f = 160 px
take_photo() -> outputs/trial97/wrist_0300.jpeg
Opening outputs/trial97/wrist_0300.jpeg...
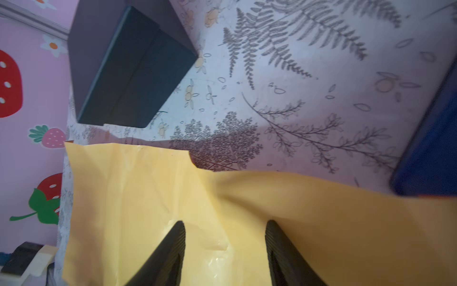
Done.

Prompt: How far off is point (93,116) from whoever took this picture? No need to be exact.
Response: Looking through the camera, point (93,116) is about 176 mm away.

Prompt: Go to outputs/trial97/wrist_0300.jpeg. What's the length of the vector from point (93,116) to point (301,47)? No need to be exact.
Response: The straight-line distance between point (93,116) and point (301,47) is 212 mm.

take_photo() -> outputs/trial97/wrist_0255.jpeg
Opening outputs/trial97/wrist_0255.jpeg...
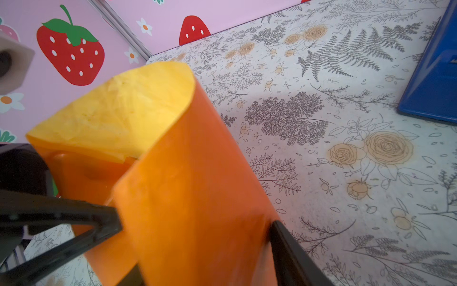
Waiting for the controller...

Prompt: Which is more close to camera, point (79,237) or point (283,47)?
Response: The nearer to the camera, of point (79,237) and point (283,47), is point (79,237).

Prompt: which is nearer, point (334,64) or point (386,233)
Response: Depth-wise, of point (334,64) and point (386,233), the nearer is point (386,233).

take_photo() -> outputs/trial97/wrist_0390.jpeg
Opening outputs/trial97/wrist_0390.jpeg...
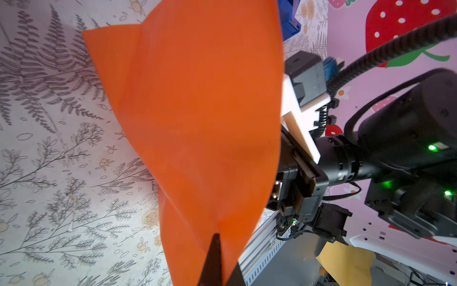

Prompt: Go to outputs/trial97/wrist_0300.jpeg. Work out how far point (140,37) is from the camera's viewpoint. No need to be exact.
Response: The depth of point (140,37) is 134 mm.

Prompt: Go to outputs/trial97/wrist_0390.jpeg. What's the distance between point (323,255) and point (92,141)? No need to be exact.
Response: The segment joining point (323,255) and point (92,141) has a length of 945 mm.

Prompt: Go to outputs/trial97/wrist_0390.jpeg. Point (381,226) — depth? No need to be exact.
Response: The camera sees point (381,226) at a depth of 341 mm.

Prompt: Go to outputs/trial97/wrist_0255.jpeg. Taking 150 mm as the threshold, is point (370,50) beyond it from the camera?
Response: Yes.

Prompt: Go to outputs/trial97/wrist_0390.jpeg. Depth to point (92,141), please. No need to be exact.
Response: The scene depth at point (92,141) is 183 mm.

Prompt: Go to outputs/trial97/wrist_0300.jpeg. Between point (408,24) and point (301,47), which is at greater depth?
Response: Of point (408,24) and point (301,47), the more distant from the viewpoint is point (301,47).

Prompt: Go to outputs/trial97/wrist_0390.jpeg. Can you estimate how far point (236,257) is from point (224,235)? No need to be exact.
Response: Straight-line distance, point (224,235) to point (236,257): 15 mm.

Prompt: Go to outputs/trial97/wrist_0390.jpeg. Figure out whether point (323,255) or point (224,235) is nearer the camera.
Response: Of point (224,235) and point (323,255), the shallower in depth is point (224,235).

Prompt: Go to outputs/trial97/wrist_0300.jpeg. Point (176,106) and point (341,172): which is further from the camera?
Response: Looking at point (176,106) and point (341,172), the one further back is point (176,106).

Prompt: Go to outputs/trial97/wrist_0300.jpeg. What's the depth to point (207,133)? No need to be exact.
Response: Relative to the camera, point (207,133) sits at a depth of 165 mm.

